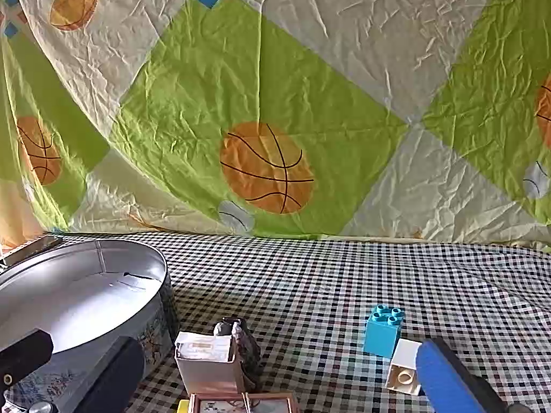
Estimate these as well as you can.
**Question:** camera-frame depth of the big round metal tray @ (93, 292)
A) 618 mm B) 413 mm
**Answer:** B

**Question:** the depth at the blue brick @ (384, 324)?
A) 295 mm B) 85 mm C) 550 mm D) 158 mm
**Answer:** A

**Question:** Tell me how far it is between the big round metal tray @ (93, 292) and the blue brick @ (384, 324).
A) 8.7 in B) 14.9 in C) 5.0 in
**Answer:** B

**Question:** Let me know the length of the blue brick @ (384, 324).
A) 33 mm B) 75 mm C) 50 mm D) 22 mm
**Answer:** C

